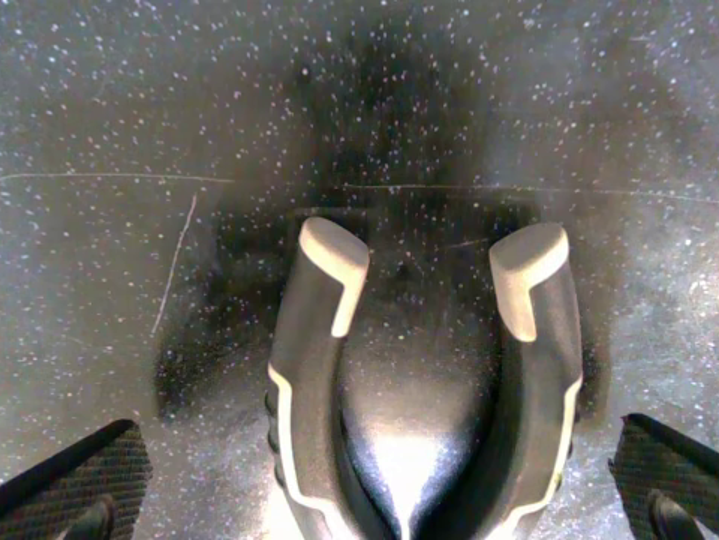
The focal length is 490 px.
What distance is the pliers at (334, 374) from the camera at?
About 3.4 in
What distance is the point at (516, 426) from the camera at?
About 3.4 in
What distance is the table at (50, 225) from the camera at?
About 3.5 in
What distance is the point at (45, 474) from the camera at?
About 3.1 in
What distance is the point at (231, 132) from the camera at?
About 3.3 in
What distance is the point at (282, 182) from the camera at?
About 3.4 in
